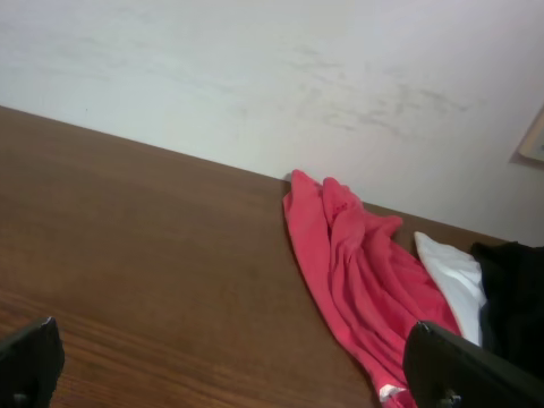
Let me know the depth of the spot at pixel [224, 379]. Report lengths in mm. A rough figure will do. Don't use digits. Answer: Two hundred eighty-one millimetres.
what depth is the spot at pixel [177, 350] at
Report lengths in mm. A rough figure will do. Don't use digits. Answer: Two hundred ninety-one millimetres.
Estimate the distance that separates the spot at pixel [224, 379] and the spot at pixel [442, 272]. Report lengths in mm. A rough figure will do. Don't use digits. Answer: Three hundred fourteen millimetres.
